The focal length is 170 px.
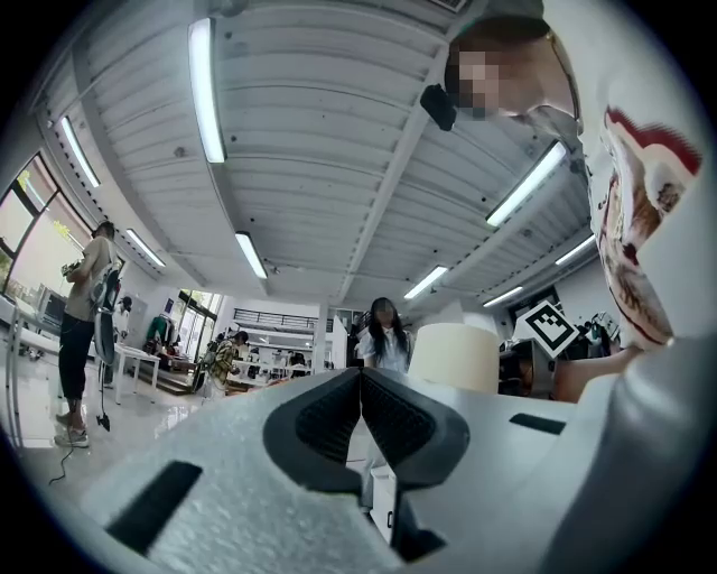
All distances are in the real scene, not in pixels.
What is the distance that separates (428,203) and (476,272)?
2431 millimetres

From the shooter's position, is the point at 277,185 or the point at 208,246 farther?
the point at 208,246

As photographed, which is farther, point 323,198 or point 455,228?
point 455,228

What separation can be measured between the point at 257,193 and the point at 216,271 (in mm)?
2755

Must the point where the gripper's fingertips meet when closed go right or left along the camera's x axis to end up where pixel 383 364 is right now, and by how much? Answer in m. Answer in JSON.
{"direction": "right", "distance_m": 0.180}

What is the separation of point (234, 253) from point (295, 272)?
1289 millimetres

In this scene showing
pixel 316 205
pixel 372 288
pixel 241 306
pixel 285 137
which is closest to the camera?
pixel 285 137

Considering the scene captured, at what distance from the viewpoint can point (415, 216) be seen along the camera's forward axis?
2206 millimetres

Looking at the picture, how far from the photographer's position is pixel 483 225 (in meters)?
2.246

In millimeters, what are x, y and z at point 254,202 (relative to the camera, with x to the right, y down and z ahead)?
(-1388, -1123, 1915)

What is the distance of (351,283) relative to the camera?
3876 millimetres

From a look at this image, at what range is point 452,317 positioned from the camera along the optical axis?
180.56 inches

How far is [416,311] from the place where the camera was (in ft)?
17.311

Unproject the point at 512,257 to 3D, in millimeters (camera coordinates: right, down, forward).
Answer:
(3277, -618, 2842)

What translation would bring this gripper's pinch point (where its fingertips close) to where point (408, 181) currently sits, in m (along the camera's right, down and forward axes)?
(0.566, -1.274, 1.622)

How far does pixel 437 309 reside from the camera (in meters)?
5.201

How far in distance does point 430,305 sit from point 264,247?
4.703 meters

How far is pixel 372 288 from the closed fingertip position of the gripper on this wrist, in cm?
407.9

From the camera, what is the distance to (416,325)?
588.3 cm

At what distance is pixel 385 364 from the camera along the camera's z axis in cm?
119.4

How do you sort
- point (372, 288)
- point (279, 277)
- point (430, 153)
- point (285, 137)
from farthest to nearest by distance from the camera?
1. point (372, 288)
2. point (279, 277)
3. point (430, 153)
4. point (285, 137)

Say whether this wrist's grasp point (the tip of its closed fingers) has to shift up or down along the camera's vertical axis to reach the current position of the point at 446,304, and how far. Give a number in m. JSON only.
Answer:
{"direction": "down", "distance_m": 0.513}

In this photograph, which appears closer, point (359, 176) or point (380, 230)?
point (359, 176)

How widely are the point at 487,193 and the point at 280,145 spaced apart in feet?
8.322

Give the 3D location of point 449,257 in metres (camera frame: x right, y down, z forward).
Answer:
(1.760, -0.561, 3.014)

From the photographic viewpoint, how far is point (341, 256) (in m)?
3.038

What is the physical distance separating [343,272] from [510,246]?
131.39 inches
